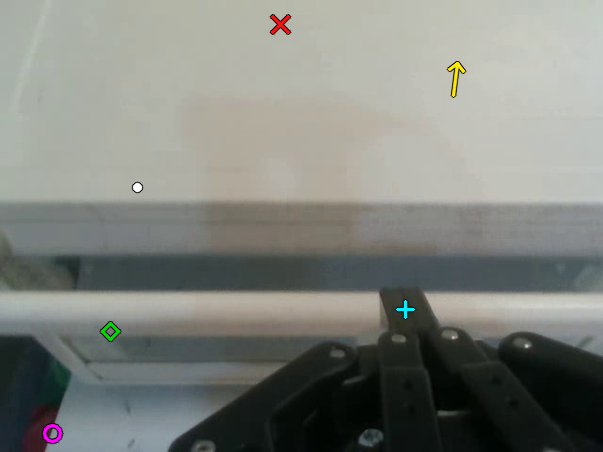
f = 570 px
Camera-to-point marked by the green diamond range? Approximately 27.2 cm.
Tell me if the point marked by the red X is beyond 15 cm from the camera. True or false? True.
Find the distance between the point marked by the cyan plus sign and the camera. Approximately 15.9 cm.
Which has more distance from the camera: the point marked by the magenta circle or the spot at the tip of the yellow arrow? The point marked by the magenta circle.
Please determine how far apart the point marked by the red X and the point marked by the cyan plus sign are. Approximately 23.5 cm.
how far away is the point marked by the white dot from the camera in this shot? Approximately 28.5 cm.
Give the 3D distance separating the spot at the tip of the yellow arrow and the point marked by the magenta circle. Approximately 46.6 cm.
